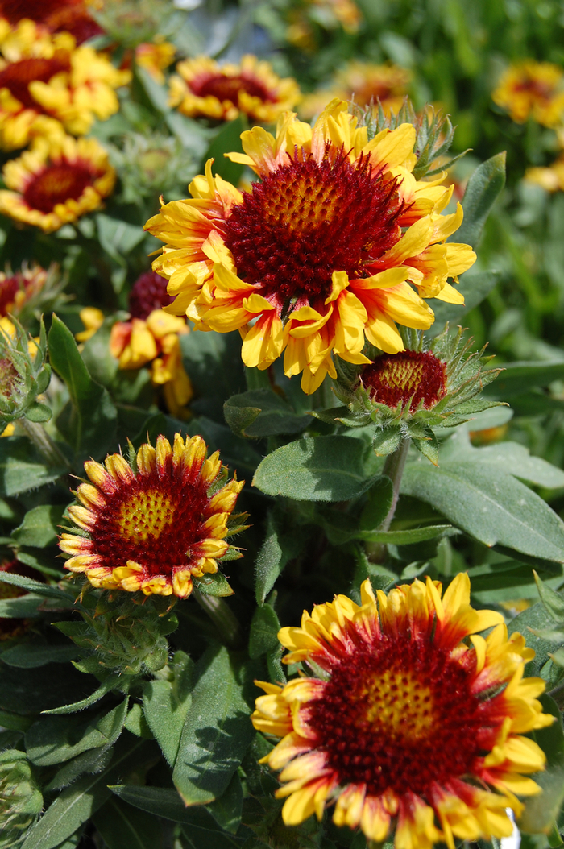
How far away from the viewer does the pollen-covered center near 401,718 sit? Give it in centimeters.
About 20.2 centimeters
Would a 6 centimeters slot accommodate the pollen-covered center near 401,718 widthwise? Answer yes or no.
Yes
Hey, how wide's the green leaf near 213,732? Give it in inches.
About 0.7 inches
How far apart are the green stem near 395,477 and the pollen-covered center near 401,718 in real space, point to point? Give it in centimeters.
About 6.7 centimeters
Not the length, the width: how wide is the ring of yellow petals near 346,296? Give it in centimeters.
About 7.3 centimeters
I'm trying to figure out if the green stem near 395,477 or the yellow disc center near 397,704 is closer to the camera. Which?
The yellow disc center
